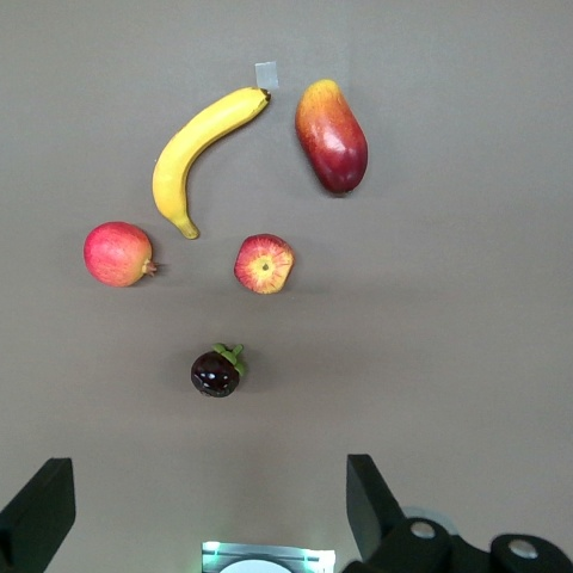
TCP aim correction toward the oval red-and-yellow fruit @ (332, 136) (mm; use signs: + is left and down): [-104, -195]
planar gripper move to the pinkish-red round fruit @ (118, 252) (mm; count left and down as positive): [129, -75]
the curved yellow banana @ (178, 155) left or right of hand: left
lateral and vertical TCP move to the apple @ (264, 264) (mm; positive means left and down): [-34, -61]
the small dark fruit @ (215, 373) distance from fingertips (mm): 400
